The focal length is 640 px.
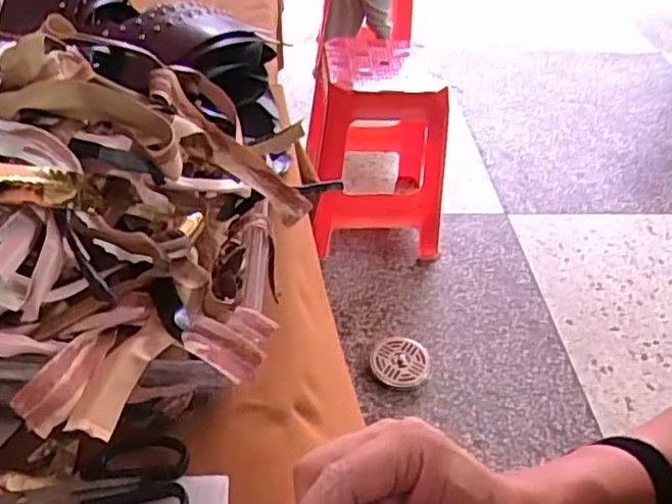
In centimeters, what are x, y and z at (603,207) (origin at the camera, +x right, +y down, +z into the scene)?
(80.3, -13.4, 191.0)

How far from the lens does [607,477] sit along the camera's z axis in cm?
36.5

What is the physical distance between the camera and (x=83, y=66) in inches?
16.91

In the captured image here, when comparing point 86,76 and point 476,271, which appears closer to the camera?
point 86,76

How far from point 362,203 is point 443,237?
0.29 metres

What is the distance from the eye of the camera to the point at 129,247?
432mm

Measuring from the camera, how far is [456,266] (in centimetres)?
168.1

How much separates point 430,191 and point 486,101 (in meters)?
0.92

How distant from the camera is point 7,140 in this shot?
394 mm

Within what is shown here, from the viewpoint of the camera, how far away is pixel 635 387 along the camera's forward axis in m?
1.42

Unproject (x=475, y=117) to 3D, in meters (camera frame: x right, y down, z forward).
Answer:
(0.496, -0.478, 2.261)

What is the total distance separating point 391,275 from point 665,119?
4.419 ft

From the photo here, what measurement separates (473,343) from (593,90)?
1.49 metres

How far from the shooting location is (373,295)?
61.66 inches

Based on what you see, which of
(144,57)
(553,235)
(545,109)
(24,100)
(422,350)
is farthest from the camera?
(545,109)

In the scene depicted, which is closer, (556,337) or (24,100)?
(24,100)

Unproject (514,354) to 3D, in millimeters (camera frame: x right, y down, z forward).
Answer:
(412, 237, 1467)

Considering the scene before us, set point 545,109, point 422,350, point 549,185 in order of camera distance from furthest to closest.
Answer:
point 545,109 > point 549,185 > point 422,350

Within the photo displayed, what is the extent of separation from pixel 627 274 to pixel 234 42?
1.39 metres

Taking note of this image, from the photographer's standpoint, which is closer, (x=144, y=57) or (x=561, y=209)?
(x=144, y=57)

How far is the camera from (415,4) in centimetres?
233.8

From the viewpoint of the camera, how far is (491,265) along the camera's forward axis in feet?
5.54

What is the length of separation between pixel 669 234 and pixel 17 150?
185.1cm
